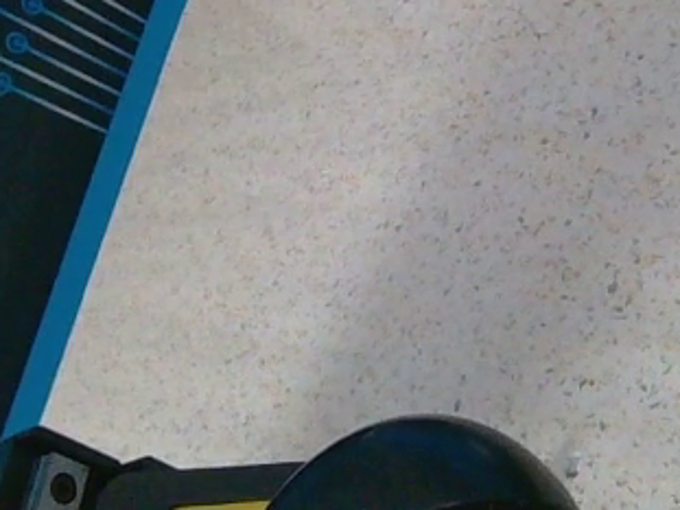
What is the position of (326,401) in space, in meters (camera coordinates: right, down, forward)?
(-0.006, 0.073, 0.432)

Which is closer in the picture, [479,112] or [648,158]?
[648,158]

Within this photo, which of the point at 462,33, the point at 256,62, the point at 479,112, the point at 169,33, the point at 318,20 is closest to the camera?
the point at 479,112

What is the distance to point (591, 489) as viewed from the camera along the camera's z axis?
0.31m

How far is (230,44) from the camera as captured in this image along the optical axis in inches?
25.39

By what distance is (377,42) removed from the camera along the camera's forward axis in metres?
0.51

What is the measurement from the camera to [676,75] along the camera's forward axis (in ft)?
1.13

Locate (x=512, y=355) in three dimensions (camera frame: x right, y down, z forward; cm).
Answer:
(7.3, 4.2, 35.7)

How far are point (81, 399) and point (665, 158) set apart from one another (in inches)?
17.62

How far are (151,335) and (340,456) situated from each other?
1.619ft

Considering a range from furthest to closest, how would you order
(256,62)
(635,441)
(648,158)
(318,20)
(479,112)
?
(256,62), (318,20), (479,112), (648,158), (635,441)

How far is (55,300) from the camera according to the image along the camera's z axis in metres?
0.74

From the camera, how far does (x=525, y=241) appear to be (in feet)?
1.22

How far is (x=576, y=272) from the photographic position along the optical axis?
0.35 m

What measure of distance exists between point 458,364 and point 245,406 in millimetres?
150

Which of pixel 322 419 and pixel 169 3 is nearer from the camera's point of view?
pixel 322 419

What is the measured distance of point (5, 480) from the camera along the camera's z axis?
0.17 metres

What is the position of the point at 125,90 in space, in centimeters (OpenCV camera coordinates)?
(-19.3, -14.9, 78.9)

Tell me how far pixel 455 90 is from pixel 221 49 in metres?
0.27

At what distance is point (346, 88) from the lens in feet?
1.68

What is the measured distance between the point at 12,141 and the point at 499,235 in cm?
49.2

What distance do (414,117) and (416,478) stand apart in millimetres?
377

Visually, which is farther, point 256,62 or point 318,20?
point 256,62
